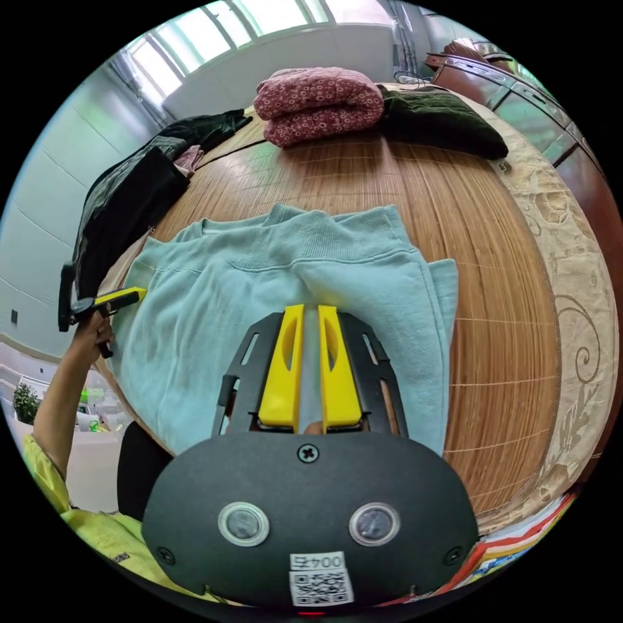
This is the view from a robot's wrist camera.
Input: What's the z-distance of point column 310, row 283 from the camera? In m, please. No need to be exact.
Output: 0.18 m
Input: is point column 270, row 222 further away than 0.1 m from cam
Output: Yes
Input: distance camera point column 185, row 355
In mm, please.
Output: 207 mm
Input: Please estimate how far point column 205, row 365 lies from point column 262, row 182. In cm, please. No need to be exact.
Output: 36 cm
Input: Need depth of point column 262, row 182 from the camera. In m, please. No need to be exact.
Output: 0.32 m
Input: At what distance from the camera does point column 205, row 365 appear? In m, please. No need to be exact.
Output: 0.20 m
